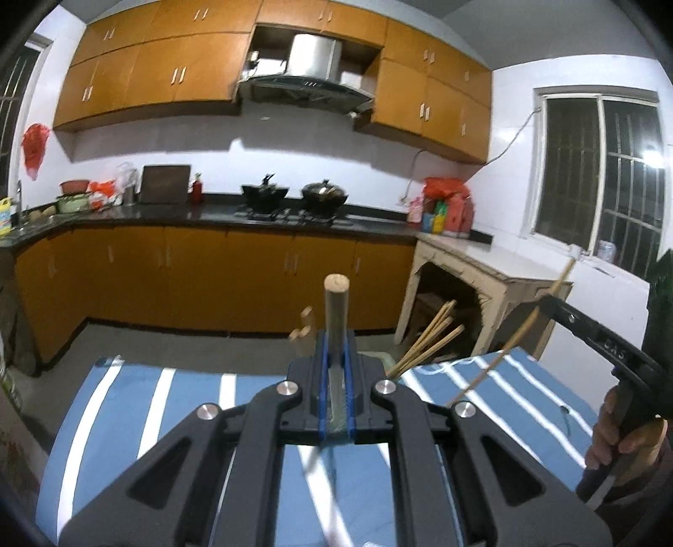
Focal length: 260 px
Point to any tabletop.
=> (x=139, y=404)
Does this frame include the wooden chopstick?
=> Yep
